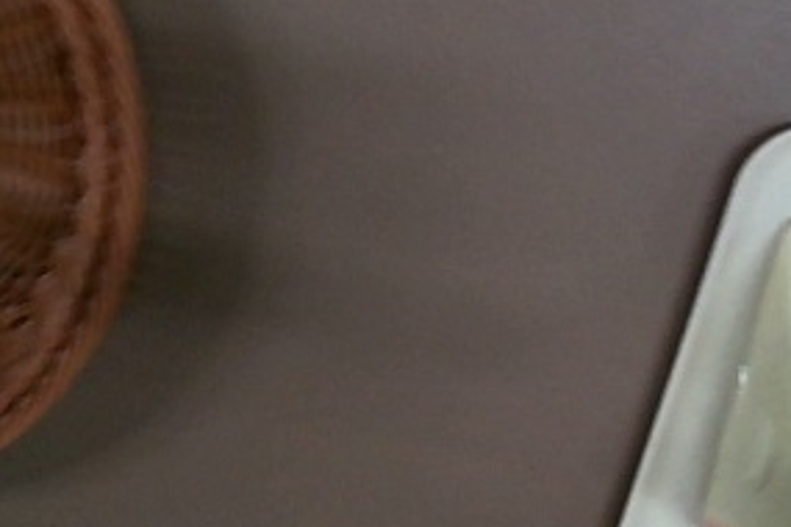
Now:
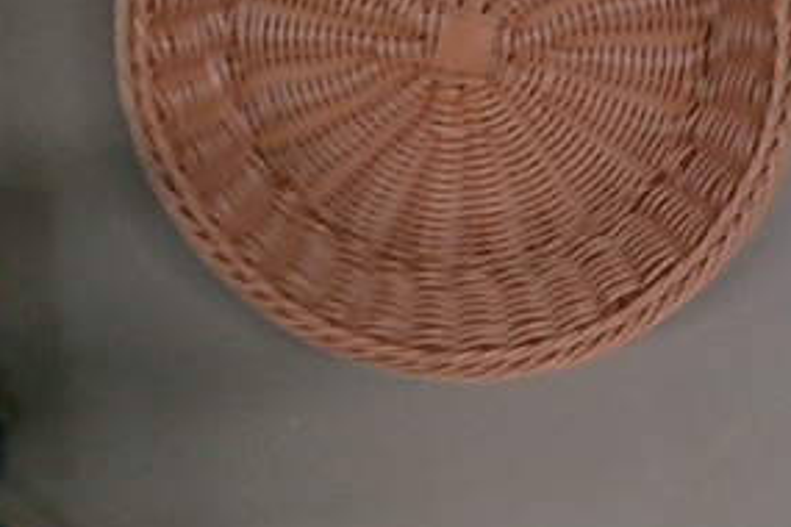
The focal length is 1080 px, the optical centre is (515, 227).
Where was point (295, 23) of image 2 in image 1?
out of view
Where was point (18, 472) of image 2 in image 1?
out of view
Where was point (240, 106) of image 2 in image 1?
out of view
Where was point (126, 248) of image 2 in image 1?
out of view
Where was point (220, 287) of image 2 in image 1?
out of view
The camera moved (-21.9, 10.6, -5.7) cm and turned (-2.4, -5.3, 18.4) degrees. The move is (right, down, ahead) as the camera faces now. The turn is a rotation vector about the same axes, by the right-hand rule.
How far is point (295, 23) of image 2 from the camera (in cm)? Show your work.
Same point in image 1: out of view, so can't triangulate
Depth ≈ 48.9 cm
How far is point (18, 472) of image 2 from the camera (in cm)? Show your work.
Same point in image 1: out of view, so can't triangulate
Depth ≈ 56.1 cm
